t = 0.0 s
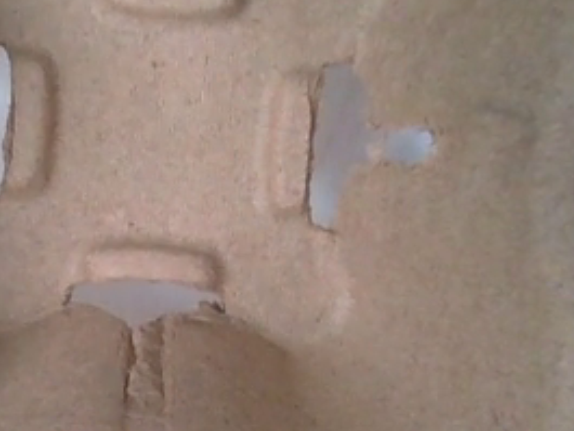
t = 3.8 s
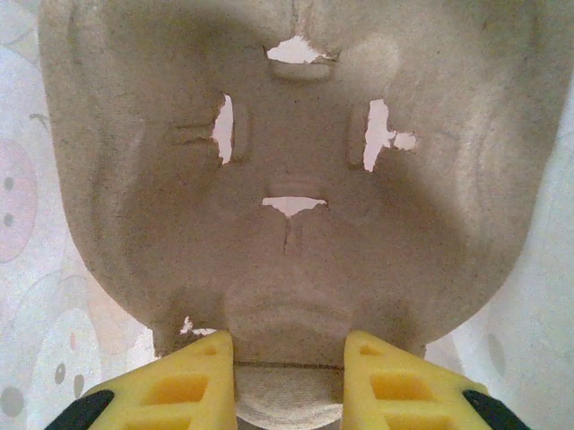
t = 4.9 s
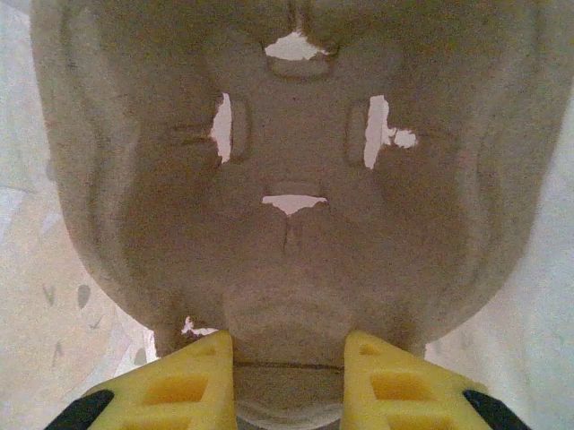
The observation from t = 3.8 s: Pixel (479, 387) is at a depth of 65 mm.
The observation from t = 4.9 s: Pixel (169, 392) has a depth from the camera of 71 mm.
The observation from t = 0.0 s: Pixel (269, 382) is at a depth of 97 mm.
